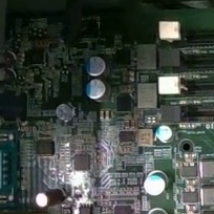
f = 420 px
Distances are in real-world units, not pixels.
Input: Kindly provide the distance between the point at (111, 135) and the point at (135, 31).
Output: roughly 4.4 cm
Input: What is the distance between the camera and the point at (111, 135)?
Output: roughly 17.2 cm
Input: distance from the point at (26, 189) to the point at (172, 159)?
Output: roughly 6.1 cm
